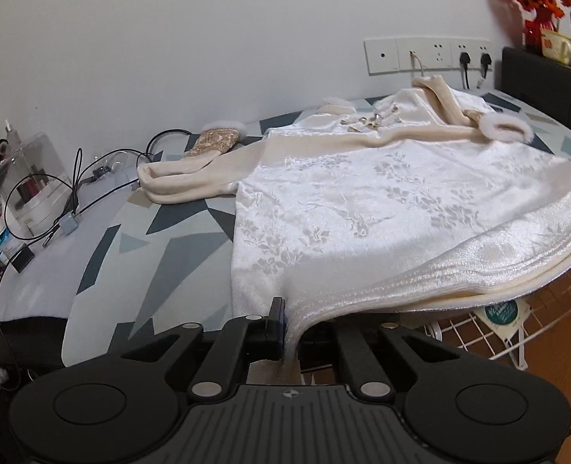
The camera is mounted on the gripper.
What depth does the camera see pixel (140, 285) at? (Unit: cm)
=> 30.8 cm from the camera.
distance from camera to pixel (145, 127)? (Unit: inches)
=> Depth: 25.6 in.
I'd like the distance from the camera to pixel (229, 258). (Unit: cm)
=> About 30.6 cm.
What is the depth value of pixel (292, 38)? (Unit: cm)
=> Its depth is about 56.5 cm.
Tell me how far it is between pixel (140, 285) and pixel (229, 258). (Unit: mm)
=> Roughly 117 mm.
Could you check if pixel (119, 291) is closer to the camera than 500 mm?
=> Yes.
